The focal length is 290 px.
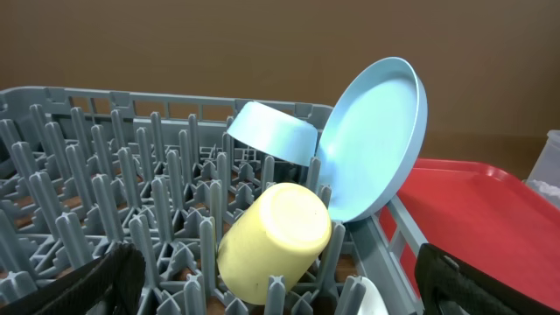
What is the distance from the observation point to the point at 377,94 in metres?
0.335

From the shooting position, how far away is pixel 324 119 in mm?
469

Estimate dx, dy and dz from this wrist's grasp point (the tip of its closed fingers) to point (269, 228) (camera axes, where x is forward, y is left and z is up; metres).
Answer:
(0.091, 0.007, -0.012)

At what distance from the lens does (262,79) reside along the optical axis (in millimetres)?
587

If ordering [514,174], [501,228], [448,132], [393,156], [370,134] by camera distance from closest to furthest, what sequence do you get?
[393,156] < [370,134] < [501,228] < [514,174] < [448,132]

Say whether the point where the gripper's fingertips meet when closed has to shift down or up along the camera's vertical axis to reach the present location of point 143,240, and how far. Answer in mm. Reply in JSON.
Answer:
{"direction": "down", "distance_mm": 34}

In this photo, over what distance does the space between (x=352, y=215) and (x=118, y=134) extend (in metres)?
0.338

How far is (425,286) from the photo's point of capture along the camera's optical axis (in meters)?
0.089

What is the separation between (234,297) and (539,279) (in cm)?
33.3

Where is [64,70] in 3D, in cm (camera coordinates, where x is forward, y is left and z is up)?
(55.7, 42.9, 17.4)

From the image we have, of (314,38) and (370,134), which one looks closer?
(370,134)

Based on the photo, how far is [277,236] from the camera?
18.5 centimetres

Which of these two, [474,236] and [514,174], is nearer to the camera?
[474,236]

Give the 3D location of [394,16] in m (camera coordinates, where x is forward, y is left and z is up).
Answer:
(0.541, -0.218, 0.273)

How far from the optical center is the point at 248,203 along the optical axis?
37.4cm

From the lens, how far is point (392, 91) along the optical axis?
1.021 feet

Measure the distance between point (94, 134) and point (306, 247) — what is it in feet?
0.996

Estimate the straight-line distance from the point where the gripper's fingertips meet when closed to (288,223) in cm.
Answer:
9.6

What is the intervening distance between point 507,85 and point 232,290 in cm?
73.0

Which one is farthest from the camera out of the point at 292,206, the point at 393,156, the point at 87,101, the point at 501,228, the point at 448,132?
the point at 448,132

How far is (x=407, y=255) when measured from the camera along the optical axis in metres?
0.327

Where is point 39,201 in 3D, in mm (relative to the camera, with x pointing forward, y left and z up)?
(260, 222, -40)

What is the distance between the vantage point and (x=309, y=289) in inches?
10.56

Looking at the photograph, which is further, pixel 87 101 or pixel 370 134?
pixel 87 101

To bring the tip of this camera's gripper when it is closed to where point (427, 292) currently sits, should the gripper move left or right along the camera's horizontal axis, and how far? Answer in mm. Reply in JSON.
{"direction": "right", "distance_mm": 47}

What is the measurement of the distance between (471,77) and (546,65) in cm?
16.3

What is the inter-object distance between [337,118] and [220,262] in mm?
247
